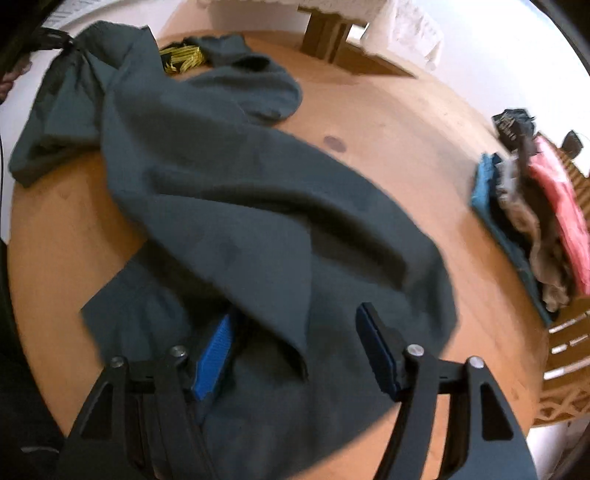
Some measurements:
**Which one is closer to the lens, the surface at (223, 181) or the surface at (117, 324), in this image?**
The surface at (117, 324).

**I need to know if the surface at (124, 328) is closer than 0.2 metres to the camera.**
Yes.

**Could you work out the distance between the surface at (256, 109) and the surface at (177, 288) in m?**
About 0.202 metres.

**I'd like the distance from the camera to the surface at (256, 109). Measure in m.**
About 0.216 metres.

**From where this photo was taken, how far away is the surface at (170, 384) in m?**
About 0.052 metres.

